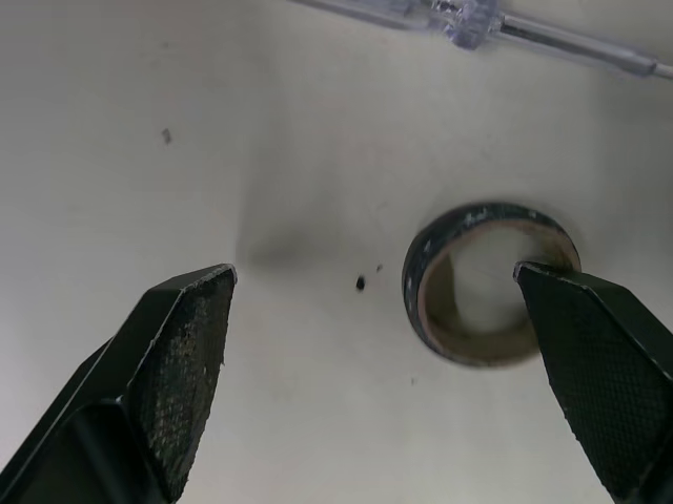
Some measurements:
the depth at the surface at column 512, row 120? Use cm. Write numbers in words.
ten centimetres
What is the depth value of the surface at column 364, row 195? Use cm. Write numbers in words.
ten centimetres
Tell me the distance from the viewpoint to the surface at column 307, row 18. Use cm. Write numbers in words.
nine centimetres
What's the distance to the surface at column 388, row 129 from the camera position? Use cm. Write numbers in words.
ten centimetres
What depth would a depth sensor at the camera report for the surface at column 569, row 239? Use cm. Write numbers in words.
ten centimetres
